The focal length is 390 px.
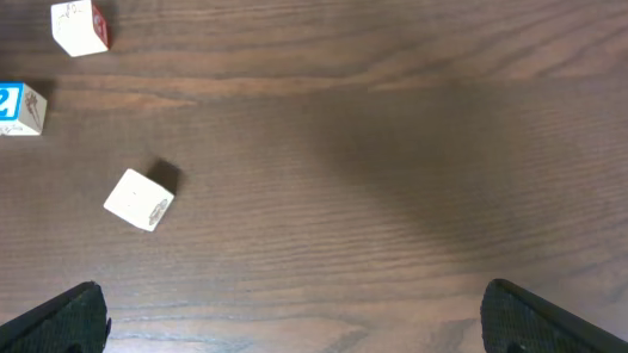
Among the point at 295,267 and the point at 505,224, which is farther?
the point at 505,224

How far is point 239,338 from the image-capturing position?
0.866ft

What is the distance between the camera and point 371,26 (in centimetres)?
33.1

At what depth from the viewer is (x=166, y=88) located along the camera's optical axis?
0.991ft

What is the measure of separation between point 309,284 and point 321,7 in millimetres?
229

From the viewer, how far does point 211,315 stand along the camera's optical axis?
266 mm

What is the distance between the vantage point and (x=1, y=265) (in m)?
0.260

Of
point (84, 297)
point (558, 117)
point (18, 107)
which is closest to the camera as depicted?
point (84, 297)

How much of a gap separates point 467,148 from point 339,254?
0.131 metres

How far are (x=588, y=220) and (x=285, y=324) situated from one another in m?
0.240

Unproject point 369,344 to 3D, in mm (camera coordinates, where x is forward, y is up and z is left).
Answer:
(271, -115, -38)

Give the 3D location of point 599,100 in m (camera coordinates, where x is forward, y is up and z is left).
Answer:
(0.332, 0.063, -0.235)

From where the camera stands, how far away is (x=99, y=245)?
26.9 centimetres

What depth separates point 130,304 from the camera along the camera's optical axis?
26.2 centimetres

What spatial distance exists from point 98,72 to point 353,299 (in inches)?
10.51

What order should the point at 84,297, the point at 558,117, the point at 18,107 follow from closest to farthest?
the point at 84,297
the point at 18,107
the point at 558,117

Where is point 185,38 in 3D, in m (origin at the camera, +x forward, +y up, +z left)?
(0.314, 0.115, 0.107)

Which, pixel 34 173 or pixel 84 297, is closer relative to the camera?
pixel 84 297

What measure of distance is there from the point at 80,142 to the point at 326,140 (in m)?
0.190

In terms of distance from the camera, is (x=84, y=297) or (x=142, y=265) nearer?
(x=84, y=297)

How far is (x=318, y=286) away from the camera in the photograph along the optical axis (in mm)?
277

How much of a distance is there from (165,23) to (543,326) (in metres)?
0.334

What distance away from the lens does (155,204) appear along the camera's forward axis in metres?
0.253
